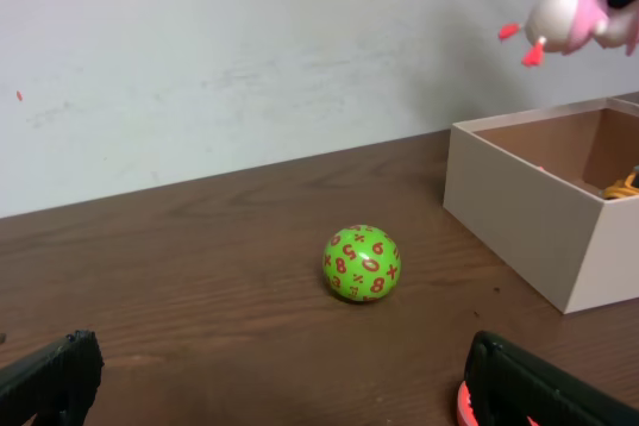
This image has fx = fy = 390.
(1) In top-left-origin pixel coordinates, would checking whether the y of the pink toy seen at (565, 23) exceeds the y of the green ball return true?
Solution: no
(2) If the photo were cut vertically halfway between the pink toy and the green ball, would the green ball be on the right or left piece?
Solution: left
(3) When the pink toy is spotted before the green ball during a straight side-to-side glance across the photo, toward which side, left or right, is the glance moving?
Solution: left
(4) With y pointing up, when moving the mouse from the pink toy to the green ball, is the vertical offset positive or negative?
Solution: negative
